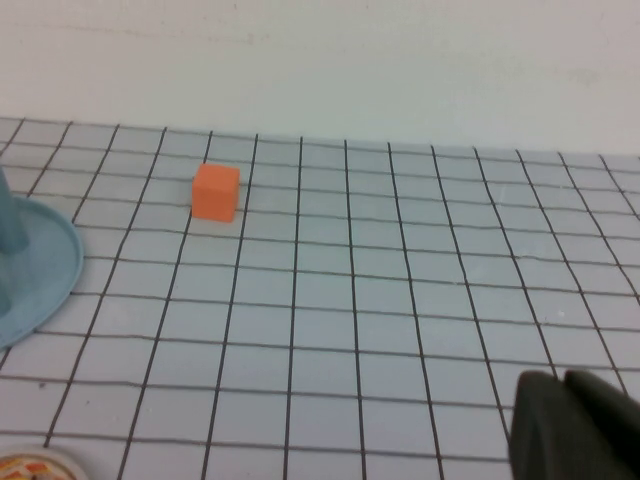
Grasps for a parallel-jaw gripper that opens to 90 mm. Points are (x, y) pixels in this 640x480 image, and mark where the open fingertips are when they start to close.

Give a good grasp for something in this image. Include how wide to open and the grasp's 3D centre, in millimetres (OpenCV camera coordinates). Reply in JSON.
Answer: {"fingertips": [[184, 197], [249, 204]], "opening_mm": 59, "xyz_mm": [-86, -42, 544]}

